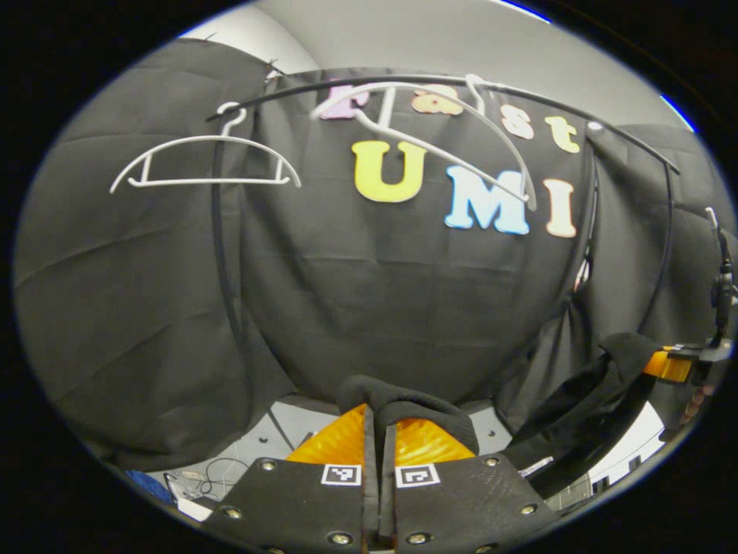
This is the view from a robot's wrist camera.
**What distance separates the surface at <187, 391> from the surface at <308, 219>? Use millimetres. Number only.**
992

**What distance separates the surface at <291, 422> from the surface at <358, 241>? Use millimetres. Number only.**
1099

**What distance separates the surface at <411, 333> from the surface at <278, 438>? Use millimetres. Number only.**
911

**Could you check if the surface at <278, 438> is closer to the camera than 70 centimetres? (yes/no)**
no

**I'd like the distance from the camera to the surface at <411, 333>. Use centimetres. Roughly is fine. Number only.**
104

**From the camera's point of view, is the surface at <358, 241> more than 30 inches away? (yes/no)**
yes

